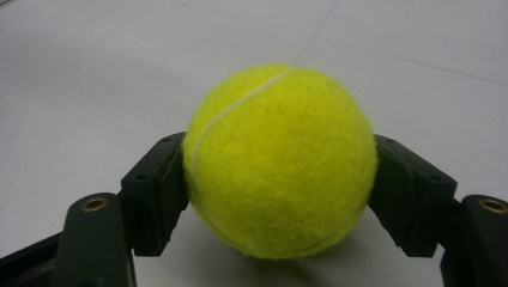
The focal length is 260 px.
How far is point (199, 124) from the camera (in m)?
0.065
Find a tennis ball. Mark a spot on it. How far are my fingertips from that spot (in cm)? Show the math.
Where the fingertips would meet: pixel (274, 158), depth ≈ 11.2 cm
Tennis ball: pixel (279, 147), depth ≈ 5.4 cm
Ahead = object depth − fingertip depth = 5.4 − 11.2 = -5.8 cm
Right of the fingertips ≈ -0.3 cm
Down from the fingertips ≈ -0.6 cm
Distance = √(ahead² + right² + down²) = √((-5.8)² + (-0.3)² + (-0.6)²) = 5.8 cm
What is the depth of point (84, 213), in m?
0.061
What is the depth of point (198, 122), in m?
0.066
